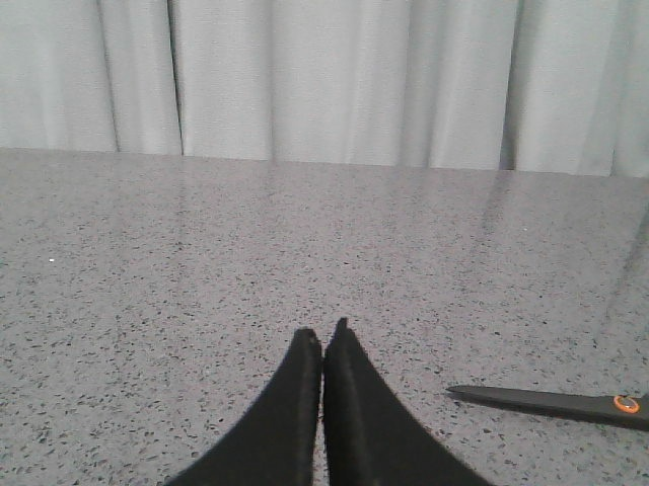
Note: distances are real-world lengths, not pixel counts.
Compute the norm of the vector from point (277, 112) to point (92, 112).
Answer:
7.8 in
Point (535, 144) vs point (161, 420): is the first one nearer the camera? Return a boolean.
Answer:
false
Which one is farther, camera-wise: point (277, 112) or point (404, 221)?
Answer:
point (277, 112)
What's the range from the camera to point (482, 291)?
Answer:
13.4 in
